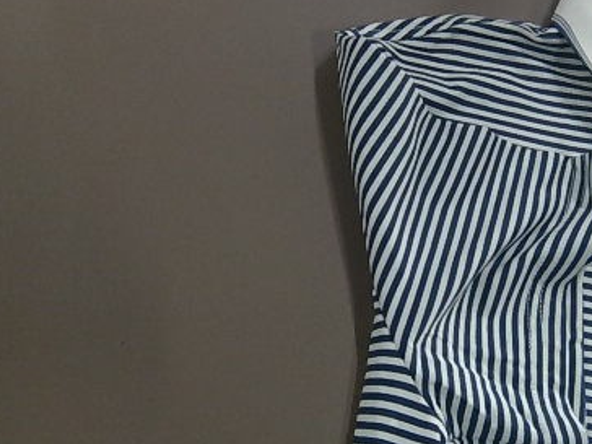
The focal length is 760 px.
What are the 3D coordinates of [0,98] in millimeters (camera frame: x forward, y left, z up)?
(355, 130, 54)

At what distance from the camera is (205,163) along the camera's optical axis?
0.359 metres

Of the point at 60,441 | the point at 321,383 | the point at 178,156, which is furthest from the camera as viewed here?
the point at 178,156

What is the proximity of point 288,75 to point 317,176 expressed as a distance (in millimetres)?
55

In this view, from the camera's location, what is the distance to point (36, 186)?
1.125ft

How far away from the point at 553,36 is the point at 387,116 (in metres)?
0.111

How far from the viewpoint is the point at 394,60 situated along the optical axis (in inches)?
14.60

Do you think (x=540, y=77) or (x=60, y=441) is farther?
(x=540, y=77)

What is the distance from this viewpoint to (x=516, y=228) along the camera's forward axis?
357 millimetres

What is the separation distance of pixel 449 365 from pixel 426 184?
93mm

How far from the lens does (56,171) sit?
347 millimetres

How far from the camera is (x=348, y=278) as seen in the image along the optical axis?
35.0 centimetres

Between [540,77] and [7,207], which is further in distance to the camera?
[540,77]

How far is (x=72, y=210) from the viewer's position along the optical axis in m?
0.341

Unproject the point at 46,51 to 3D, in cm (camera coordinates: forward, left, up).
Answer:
(36.7, 11.4, 7.8)

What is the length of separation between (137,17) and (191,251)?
0.399ft

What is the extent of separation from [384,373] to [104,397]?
0.381 feet

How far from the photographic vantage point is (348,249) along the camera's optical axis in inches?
13.96

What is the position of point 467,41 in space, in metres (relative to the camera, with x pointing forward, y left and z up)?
(0.401, -0.091, 0.096)

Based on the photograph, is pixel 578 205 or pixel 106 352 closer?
pixel 106 352

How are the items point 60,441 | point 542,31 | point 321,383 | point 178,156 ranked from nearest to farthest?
point 60,441 → point 321,383 → point 178,156 → point 542,31

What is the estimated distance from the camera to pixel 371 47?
1.196 ft

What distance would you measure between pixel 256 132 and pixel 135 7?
0.085 m
